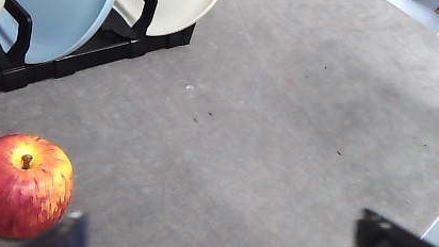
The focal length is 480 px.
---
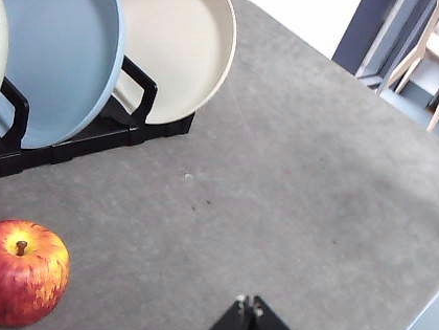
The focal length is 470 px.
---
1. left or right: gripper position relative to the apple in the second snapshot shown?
right
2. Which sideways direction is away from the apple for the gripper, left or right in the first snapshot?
right
